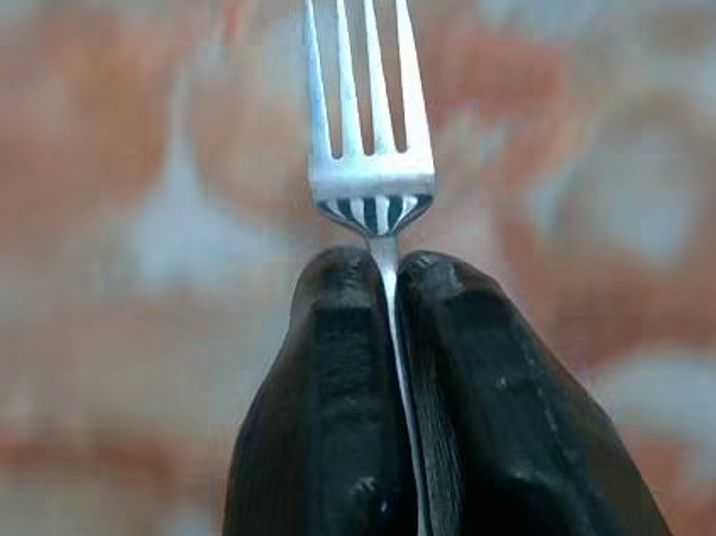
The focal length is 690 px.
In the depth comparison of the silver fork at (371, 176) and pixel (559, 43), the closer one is the silver fork at (371, 176).
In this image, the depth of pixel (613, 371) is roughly 0.127 m.
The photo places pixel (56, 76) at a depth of 0.190 m.
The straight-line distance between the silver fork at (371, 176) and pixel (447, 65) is 0.069 m.
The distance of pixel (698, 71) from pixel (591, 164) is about 0.051 m.
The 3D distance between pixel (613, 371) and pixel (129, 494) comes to 0.088 m.
